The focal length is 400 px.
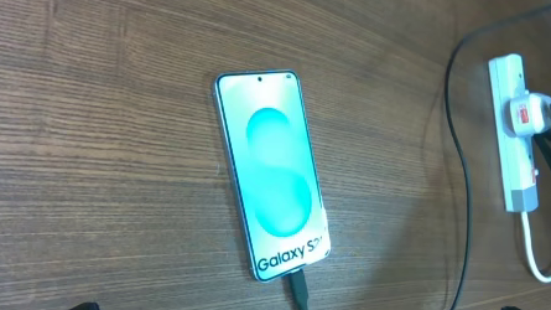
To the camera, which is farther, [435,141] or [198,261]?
[435,141]

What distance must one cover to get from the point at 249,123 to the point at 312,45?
9.8cm

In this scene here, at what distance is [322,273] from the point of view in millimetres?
316

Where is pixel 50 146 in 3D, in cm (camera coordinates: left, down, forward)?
(11.8, -0.4, 22.0)

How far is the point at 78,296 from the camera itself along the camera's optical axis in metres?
0.219

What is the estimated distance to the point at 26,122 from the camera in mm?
216

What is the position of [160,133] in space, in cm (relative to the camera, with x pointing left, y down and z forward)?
(7.0, -1.3, 25.5)

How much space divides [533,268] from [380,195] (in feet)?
1.068

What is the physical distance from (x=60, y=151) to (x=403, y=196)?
291 mm

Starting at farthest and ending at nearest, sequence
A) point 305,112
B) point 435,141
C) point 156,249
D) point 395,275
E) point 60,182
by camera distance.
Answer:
point 435,141 > point 395,275 > point 305,112 > point 156,249 > point 60,182

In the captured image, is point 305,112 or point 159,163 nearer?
point 159,163

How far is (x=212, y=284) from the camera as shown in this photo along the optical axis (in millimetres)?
262

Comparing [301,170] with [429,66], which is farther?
[429,66]

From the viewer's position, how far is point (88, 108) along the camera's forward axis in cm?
23.3

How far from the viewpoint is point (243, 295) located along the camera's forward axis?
274 mm

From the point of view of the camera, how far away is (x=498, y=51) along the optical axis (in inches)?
20.81

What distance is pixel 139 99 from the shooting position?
0.250m

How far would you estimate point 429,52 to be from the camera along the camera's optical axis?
1.416 feet

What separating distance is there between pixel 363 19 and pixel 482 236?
0.965 feet

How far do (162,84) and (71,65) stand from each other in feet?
0.165

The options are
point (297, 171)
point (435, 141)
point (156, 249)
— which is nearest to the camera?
point (156, 249)

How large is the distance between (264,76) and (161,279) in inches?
6.01

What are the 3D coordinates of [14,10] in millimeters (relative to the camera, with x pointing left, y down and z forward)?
(133, -73, 219)
